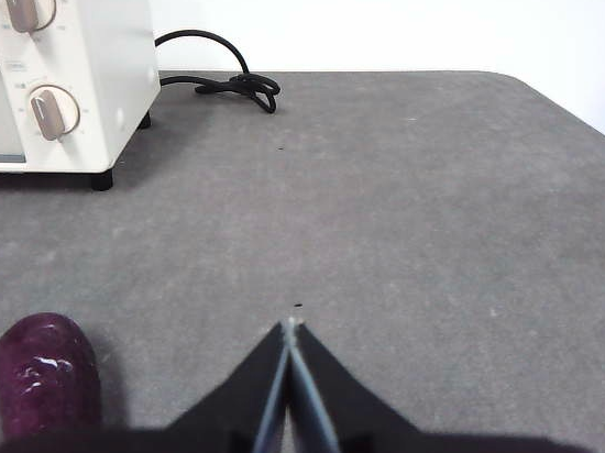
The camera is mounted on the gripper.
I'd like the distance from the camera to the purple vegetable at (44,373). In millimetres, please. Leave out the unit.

209

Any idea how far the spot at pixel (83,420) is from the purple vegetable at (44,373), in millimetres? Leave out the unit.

26

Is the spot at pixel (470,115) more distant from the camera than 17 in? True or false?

True.

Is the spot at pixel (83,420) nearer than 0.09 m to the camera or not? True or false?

False.

